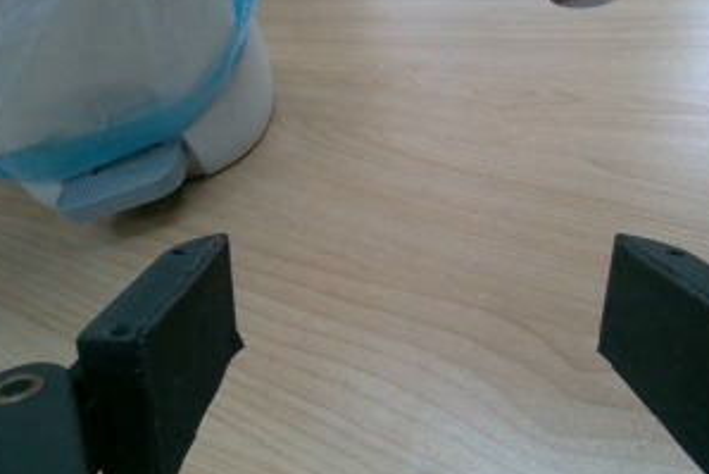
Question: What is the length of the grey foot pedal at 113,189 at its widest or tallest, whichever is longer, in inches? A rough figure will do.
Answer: 3

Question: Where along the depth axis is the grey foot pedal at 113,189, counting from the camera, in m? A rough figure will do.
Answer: 0.27

